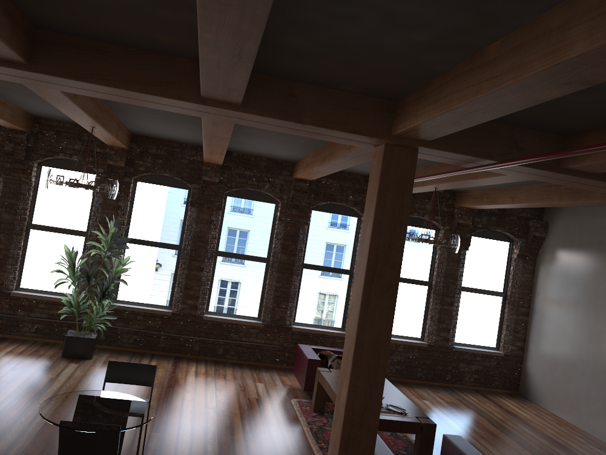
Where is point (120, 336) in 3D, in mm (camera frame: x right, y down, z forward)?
(-2878, 1712, 8530)

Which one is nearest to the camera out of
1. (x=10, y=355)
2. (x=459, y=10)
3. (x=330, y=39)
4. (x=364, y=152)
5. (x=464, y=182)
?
(x=459, y=10)

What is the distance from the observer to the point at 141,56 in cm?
379

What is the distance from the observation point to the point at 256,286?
29.8ft

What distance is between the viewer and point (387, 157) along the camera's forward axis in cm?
426

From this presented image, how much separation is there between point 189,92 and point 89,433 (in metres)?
2.35

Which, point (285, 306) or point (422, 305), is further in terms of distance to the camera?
point (422, 305)

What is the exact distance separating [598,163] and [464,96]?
168 cm

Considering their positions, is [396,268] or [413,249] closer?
[396,268]

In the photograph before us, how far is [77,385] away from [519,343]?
7.35 meters

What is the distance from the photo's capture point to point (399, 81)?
3597 mm

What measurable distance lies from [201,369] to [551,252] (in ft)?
20.4

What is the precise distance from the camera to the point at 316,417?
22.3ft

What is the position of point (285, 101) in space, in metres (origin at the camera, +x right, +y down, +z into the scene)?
(-0.13, -0.94, 3.98)

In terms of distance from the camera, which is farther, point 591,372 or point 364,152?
point 591,372

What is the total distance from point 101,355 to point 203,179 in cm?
305

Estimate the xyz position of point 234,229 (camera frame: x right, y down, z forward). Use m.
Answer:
(-1.15, 0.03, 9.01)

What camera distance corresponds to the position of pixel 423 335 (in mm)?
9598

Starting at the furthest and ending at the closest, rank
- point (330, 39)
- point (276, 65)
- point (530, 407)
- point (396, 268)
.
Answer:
point (530, 407) → point (396, 268) → point (276, 65) → point (330, 39)

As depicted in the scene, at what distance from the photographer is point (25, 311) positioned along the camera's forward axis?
8.27 meters

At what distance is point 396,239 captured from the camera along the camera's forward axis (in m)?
4.28

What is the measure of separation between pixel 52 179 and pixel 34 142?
2.64 meters

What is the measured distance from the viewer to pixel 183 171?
8.60 meters
